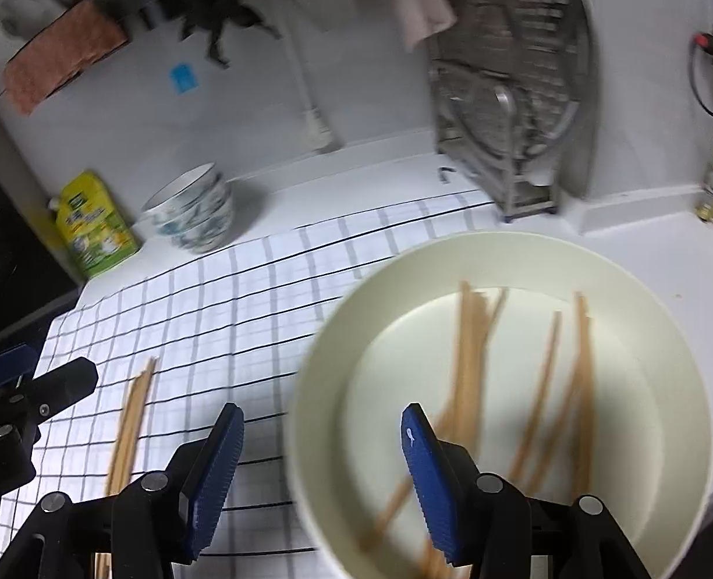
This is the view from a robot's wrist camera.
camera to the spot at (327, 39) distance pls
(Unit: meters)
Approximately 0.412 m.
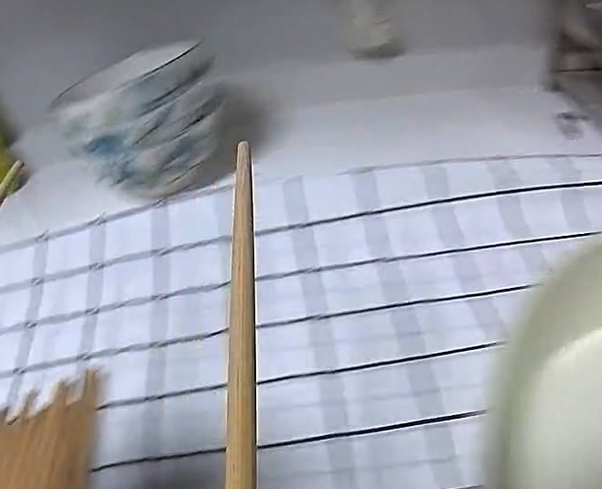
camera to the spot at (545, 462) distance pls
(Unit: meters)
Approximately 0.206 m.
